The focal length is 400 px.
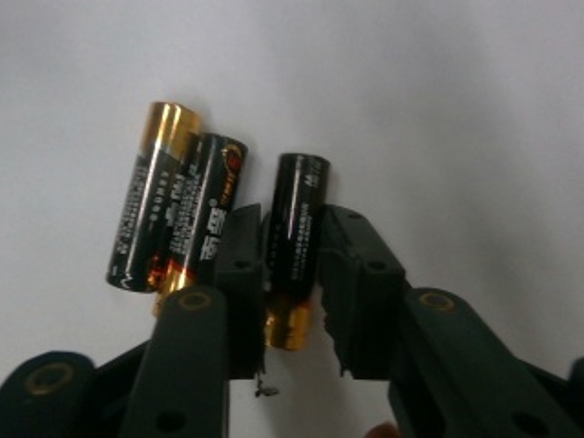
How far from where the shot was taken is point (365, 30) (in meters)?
0.116

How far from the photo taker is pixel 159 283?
99mm

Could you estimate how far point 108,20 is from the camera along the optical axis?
0.364 feet

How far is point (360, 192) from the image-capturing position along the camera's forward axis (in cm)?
11.4

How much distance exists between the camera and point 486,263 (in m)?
0.116

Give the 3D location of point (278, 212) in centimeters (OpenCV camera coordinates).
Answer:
(-0.3, -0.1, 9.0)

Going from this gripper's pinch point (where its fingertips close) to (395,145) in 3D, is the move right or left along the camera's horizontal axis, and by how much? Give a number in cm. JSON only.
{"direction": "right", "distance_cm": 3.1}

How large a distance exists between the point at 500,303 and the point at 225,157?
8.6 cm

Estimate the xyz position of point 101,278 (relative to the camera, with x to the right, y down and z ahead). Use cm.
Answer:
(-5.5, 1.7, 10.9)

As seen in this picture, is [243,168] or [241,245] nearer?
[241,245]

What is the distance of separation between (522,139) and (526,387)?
0.085 metres

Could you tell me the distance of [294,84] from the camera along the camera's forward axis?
0.114 m

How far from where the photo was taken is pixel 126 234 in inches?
3.81

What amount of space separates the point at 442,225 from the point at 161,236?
7.7 centimetres

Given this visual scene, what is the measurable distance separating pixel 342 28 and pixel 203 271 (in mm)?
79

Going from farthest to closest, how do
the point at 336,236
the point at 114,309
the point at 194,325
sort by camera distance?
the point at 114,309 → the point at 336,236 → the point at 194,325

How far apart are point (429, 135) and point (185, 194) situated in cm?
7.0

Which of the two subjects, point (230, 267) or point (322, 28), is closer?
point (230, 267)

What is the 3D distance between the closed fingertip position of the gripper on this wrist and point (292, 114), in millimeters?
36

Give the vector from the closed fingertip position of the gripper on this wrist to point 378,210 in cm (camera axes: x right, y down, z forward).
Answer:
(2.6, -0.9, 0.2)

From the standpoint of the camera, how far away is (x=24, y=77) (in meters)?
0.109

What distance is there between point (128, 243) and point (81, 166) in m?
0.032

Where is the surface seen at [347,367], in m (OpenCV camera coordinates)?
(0.011, 0.029, 0.079)

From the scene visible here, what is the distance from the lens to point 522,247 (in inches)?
4.59

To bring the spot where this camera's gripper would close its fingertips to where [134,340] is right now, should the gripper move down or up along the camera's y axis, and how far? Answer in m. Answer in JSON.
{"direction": "down", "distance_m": 0.028}

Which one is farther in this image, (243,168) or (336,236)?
(243,168)

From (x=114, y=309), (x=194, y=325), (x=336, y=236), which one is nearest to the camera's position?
(x=194, y=325)
